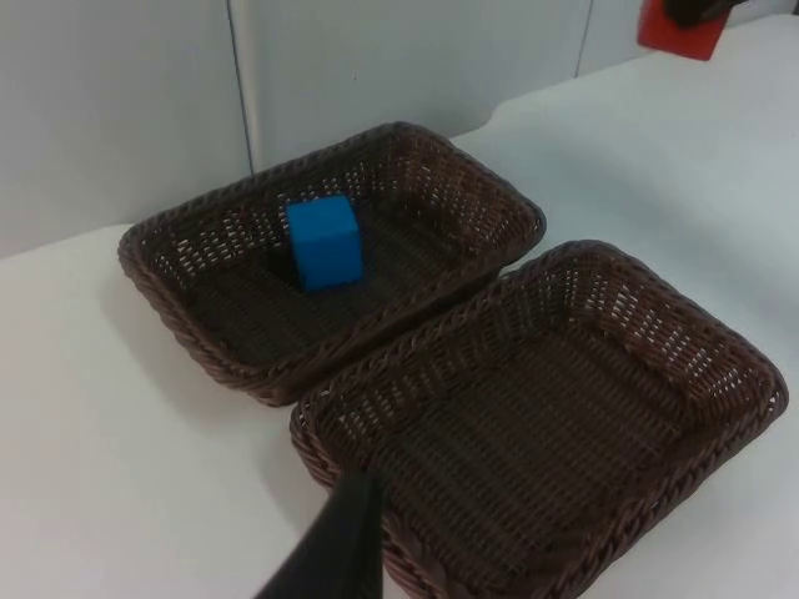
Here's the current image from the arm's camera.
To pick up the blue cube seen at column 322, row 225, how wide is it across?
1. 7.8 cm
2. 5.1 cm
2

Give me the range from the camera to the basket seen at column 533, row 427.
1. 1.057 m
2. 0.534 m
2

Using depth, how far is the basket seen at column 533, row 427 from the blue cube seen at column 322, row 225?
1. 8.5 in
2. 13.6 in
1

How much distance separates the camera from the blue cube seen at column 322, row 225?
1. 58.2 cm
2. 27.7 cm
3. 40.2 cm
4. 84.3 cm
1

